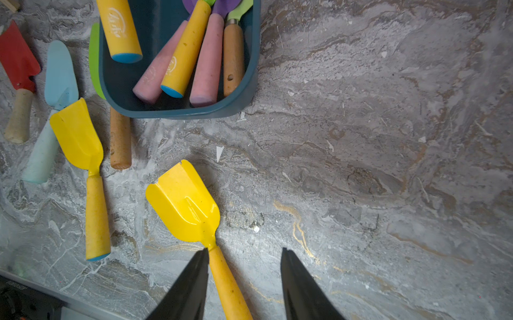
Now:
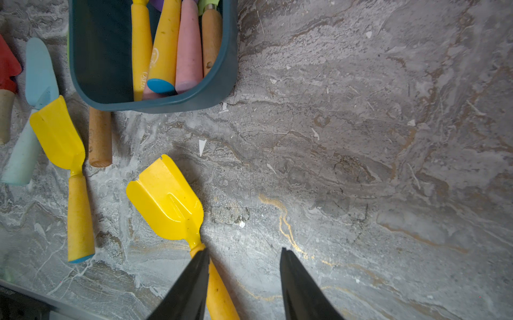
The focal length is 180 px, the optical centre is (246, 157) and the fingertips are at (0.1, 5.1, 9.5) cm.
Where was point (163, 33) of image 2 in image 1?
[184, 44]
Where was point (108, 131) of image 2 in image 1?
[127, 135]
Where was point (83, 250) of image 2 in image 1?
[100, 249]
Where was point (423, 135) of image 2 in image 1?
[433, 151]
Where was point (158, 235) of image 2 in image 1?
[174, 237]
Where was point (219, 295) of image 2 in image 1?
[234, 297]
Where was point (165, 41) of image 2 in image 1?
[186, 52]
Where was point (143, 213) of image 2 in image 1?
[161, 215]
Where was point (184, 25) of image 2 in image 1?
[208, 40]
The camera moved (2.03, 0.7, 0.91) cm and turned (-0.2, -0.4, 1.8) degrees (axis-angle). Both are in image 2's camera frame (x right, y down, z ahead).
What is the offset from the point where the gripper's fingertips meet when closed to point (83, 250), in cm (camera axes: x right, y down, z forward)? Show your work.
In image 1: (100, 249)
Lens distortion: small
Corrected for the turn = (100, 249) rotated by (0.2, 0.4, -1.8) degrees = (105, 252)
Parallax in x = 105 - 83 = 22 px
Pixels from centre = 105 - 246 = -141 px
Depth = (focal length · move right - pixels from centre · move ahead) / parallax = (180 · 2.03 - (-141) · 0.91) / 22 = (365.4 - (-128.31)) / 22 = 493.71 / 22 = 22.4 cm
Right of the camera ≈ -20.3 cm
Down from the camera ≈ 10.9 cm
From the fingertips = (right, down, depth) - fingertips = (-20.3, 10.9, 22.4) - (0.1, 5.1, 9.5) = (-20.4, 5.8, 12.9) cm
Between the fingers? no
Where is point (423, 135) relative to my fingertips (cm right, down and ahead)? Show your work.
In image 1: (433, 151)
Lens distortion: small
Corrected for the turn = (433, 151) rotated by (0.2, 0.4, -1.8) degrees = (435, 144)
Parallax in x = 435 - 423 = 12 px
Pixels from centre = 435 - 246 = 189 px
Depth = (focal length · move right - pixels from centre · move ahead) / parallax = (180 · 2.03 - 189 · 0.91) / 12 = (365.4 - 171.99) / 12 = 193.41 / 12 = 16.1 cm
Right of the camera ≈ 16.0 cm
Down from the camera ≈ -1.9 cm
From the fingertips = (right, down, depth) - fingertips = (16.0, -1.9, 16.1) - (0.1, 5.1, 9.5) = (15.9, -7.0, 6.6) cm
Between the fingers? no
